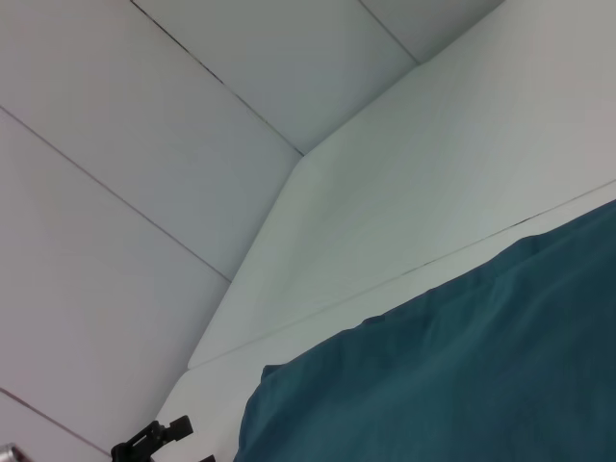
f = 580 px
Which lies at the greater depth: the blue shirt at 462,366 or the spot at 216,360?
The spot at 216,360.

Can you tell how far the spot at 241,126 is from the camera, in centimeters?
128.5 centimeters.

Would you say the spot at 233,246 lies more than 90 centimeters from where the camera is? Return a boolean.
True

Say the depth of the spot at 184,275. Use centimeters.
112.0 centimeters.

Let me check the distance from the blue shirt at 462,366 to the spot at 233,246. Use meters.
0.802 meters.

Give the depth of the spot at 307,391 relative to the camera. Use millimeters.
622 millimeters.

